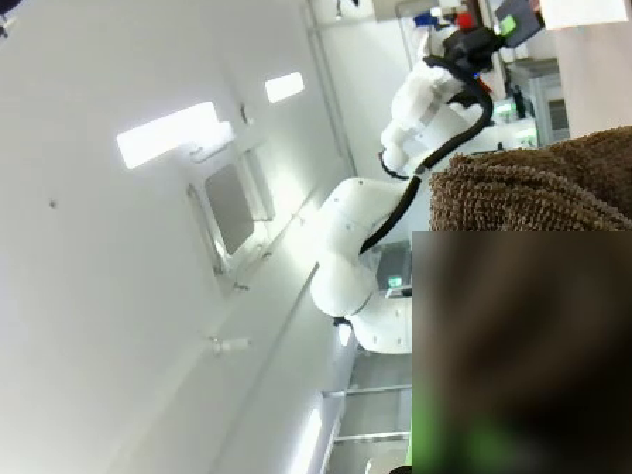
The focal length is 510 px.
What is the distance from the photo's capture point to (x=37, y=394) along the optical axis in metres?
1.661

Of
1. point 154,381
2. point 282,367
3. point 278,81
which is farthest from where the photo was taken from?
point 278,81

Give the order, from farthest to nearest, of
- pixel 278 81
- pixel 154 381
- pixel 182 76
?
pixel 278 81 → pixel 182 76 → pixel 154 381

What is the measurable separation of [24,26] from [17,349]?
1353 millimetres

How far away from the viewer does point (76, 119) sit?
2158 mm

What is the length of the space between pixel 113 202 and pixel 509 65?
2.055 meters

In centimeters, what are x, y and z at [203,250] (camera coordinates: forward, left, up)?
(295.4, 65.5, -7.3)

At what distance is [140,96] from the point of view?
2638 millimetres

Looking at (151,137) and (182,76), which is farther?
(182,76)

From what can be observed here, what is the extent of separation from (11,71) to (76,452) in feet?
5.078

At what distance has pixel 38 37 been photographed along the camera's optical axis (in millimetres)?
1952

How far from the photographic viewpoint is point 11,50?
5.913ft

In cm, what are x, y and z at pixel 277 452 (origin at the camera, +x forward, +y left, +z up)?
(312.6, 26.6, -138.4)

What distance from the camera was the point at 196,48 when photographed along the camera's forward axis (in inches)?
130.43

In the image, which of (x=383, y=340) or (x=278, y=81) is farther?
(x=278, y=81)

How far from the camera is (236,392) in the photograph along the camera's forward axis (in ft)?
9.589

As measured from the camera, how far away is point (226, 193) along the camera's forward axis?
327.2cm

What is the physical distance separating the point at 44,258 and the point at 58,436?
0.690 m

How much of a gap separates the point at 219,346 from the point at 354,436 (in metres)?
1.682

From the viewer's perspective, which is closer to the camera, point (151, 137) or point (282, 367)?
point (151, 137)

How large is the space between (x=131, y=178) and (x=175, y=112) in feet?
2.202

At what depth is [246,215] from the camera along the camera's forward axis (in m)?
3.458

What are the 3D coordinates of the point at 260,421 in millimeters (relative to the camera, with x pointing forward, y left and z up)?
(3043, 358, -1135)
